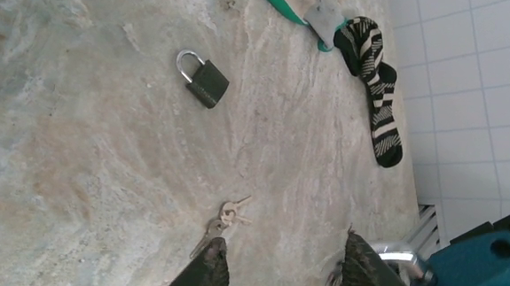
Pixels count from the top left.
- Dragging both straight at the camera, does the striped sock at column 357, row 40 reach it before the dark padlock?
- No.
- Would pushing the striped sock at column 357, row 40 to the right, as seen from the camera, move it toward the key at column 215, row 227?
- No.
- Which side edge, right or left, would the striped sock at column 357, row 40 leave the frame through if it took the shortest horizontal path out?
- Right.
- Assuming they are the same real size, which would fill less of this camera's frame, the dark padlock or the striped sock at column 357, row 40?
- The striped sock.
